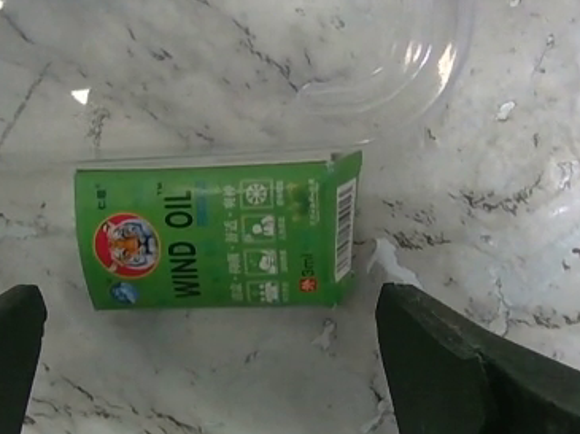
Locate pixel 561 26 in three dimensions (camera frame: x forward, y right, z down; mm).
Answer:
(142, 59, -42)

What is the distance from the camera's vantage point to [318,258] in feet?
0.443

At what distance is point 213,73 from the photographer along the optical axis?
0.145 m

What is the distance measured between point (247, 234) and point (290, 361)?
0.049 m

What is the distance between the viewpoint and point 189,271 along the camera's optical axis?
0.136 metres

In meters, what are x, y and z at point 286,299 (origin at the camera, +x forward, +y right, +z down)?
(0.138, -0.001, 0.018)

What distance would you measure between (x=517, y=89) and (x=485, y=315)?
0.056 m

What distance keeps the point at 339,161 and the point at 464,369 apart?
53mm

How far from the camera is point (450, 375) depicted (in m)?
0.104

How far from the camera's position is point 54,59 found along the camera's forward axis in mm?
144

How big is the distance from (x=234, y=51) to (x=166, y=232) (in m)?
0.045

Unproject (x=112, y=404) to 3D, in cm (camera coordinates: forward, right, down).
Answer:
(17.0, -5.0, 5.2)

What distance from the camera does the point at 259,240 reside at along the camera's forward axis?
0.133 m

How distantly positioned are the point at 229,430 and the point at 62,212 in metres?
0.075

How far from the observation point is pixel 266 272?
135 mm

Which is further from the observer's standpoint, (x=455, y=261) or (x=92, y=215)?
(x=455, y=261)

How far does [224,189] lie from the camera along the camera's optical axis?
13.1cm

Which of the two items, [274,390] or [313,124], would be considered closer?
[313,124]

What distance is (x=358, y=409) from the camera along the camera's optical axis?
169mm

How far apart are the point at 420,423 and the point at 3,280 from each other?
110 mm

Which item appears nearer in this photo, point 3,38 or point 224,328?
point 3,38
